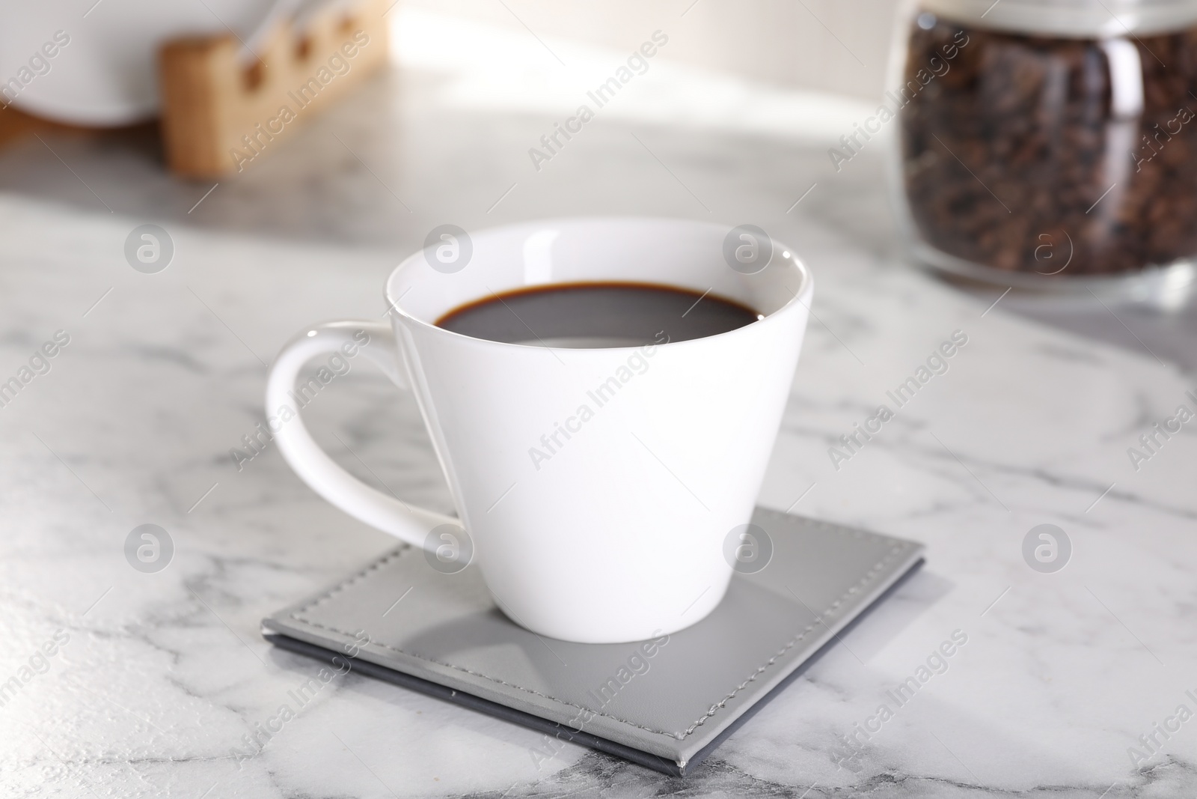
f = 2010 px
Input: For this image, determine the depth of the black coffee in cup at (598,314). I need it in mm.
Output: 439 mm
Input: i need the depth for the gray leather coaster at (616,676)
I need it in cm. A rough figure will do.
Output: 41 cm
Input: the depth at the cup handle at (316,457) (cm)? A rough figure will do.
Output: 44 cm
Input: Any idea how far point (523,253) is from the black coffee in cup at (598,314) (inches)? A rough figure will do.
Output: 1 in
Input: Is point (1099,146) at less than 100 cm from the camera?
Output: yes
